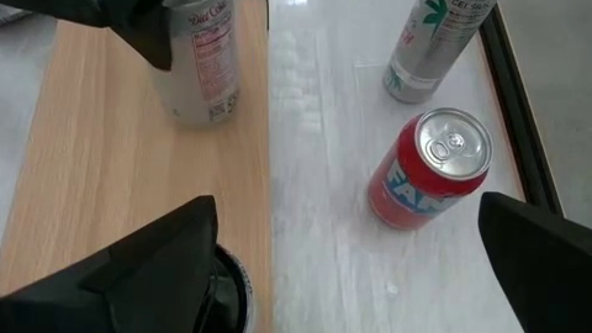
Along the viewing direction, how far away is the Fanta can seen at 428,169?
26.0 centimetres, roughly.
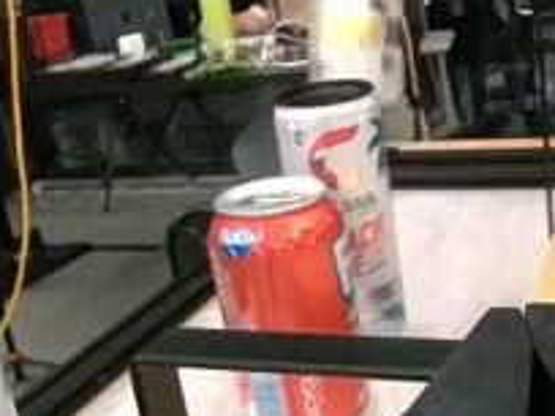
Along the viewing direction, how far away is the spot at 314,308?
41.2 centimetres, roughly.
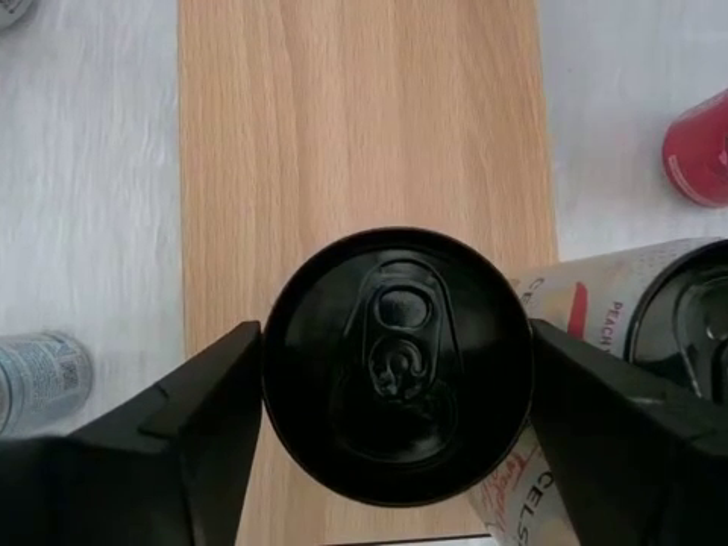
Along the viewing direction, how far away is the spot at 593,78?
31.8 centimetres, roughly.
